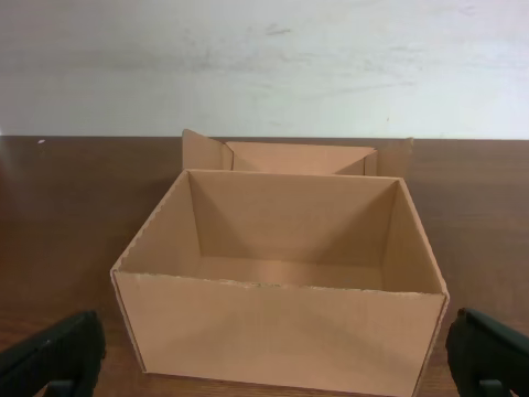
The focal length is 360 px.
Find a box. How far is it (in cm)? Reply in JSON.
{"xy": [255, 314], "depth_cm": 21.6}
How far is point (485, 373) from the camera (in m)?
0.08
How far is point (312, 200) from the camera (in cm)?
32.3
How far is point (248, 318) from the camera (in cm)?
21.8
